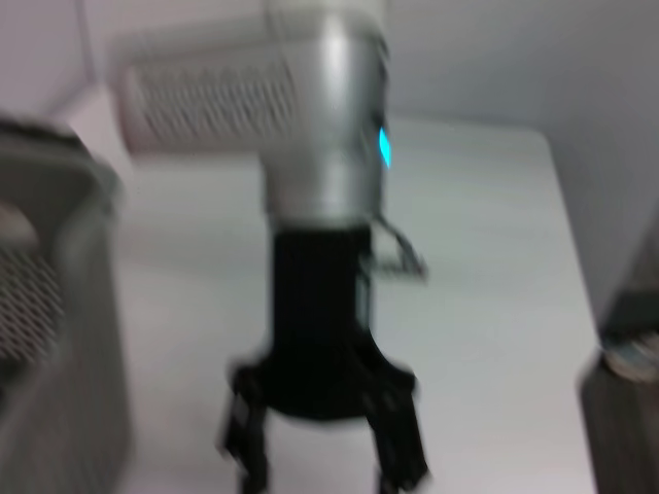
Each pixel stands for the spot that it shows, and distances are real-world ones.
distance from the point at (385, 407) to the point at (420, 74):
58.7 cm
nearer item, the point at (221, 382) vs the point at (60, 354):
The point at (60, 354)
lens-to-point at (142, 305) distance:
49.3 cm
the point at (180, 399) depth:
42.2 cm
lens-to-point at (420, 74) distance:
75.8 cm
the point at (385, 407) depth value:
24.8 cm
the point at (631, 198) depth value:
80.9 cm
